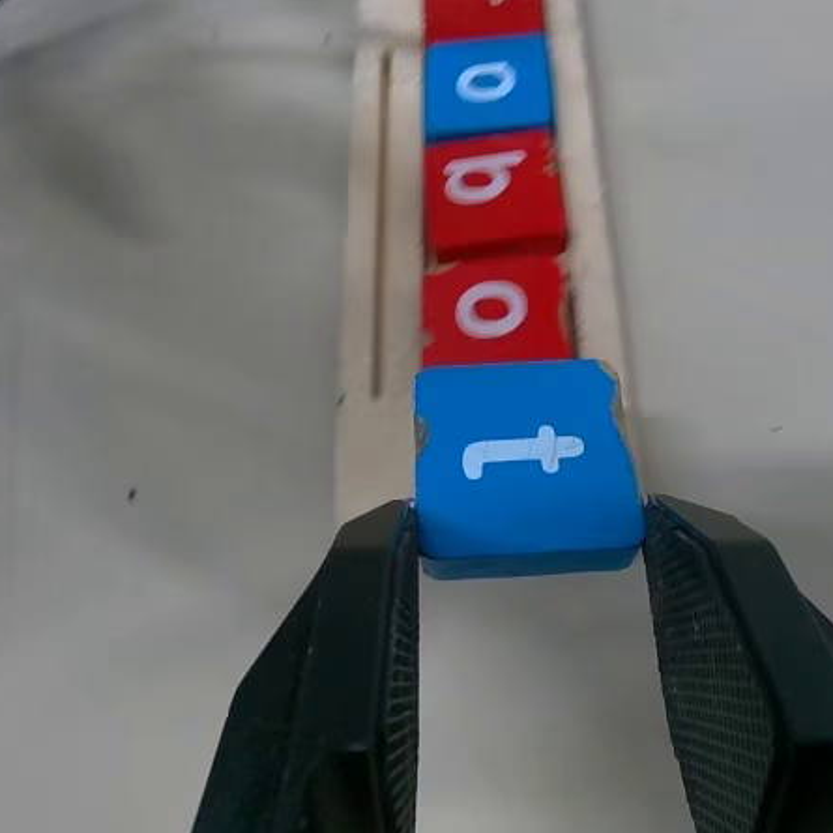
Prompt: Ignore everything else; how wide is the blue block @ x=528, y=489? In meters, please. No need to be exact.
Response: roughly 0.03 meters

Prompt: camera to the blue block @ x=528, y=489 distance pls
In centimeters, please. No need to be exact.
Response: Depth: 10 centimeters.

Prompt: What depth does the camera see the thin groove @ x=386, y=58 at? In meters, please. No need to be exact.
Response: It's roughly 0.21 meters from the lens.

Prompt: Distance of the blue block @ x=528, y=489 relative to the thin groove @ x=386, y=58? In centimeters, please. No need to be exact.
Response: Looks like 16 centimeters.

